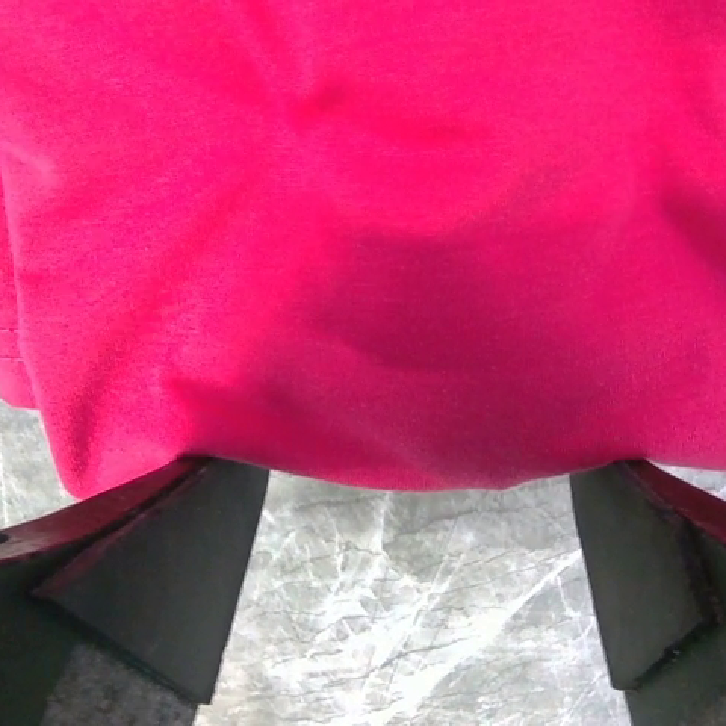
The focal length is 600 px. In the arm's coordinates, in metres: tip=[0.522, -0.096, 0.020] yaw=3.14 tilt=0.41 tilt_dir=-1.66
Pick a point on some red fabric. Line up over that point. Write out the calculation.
Red fabric: pixel (366, 242)
Where the gripper would land: (416, 433)
Error right in the picture ≈ -0.008 m
Error up in the picture ≈ 0.053 m
Picture right, in the arm's axes = (cos(yaw), sin(yaw)) = (cos(3.14), sin(3.14)) = (-1.000, 0.002)
Picture up, in the arm's axes = (-sin(yaw), cos(yaw)) = (-0.002, -1.000)
Move = error right × picture right + error up × picture up = -0.008 × (-1.000, 0.002) + 0.053 × (-0.002, -1.000) = (0.008, -0.053) m
New position = tip + move = (0.522, -0.096) + (0.008, -0.053) = (0.530, -0.149) m
Length of the move = √(0.008² + (-0.053)²) = 0.054 m
Lined up already (within 0.02 m)? 0.054 ≥ 0.02, so no
